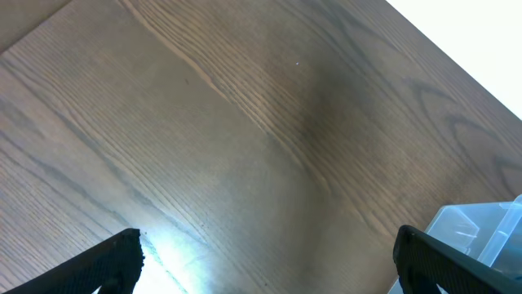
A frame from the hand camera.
[INFO] fingertips to the container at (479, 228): 40.6cm
